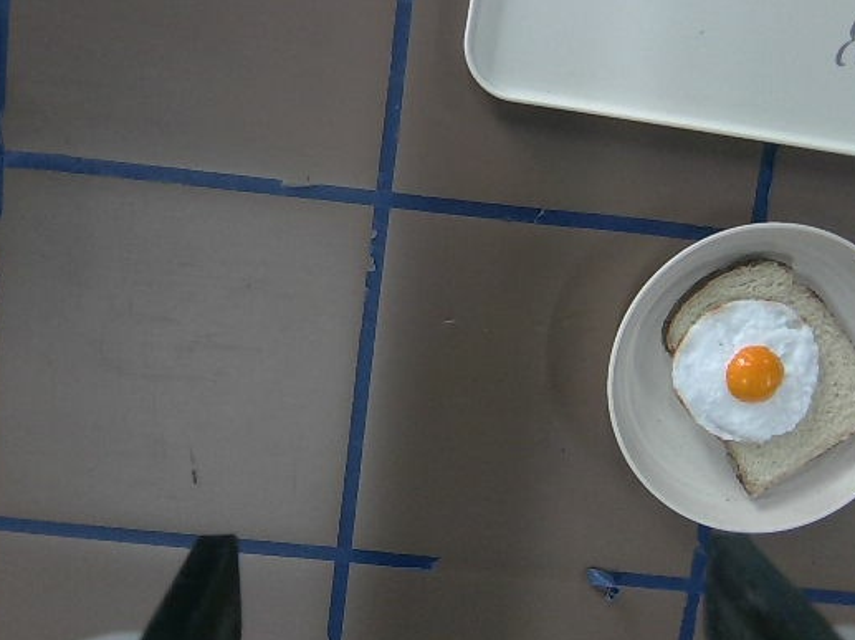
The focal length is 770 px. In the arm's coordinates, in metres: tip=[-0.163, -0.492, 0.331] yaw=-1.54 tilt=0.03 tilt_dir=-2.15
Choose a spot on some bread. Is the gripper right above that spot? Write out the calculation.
Bread: at (852, 399)
Going straight down, the gripper lands at: (413, 304)
Gap right in the image ~ 0.279 m
Gap up in the image ~ -0.061 m
Image right, in the arm's axes = (cos(yaw), sin(yaw)) = (cos(-1.54), sin(-1.54)) = (0.031, -1.000)
Image up, in the arm's axes = (-sin(yaw), cos(yaw)) = (1.000, 0.031)
Move = gap right * image right + gap up * image up = 0.279 * (0.031, -1.000) + (-0.061) * (1.000, 0.031) = (-0.052, -0.281) m
Goal = tip + move = (-0.163, -0.492) + (-0.052, -0.281) = (-0.215, -0.773) m
Length of the move = sqrt((-0.052)**2 + (-0.281)**2) = 0.286 m
Lined up (within 0.02 m)? 0.286 >= 0.02, so no
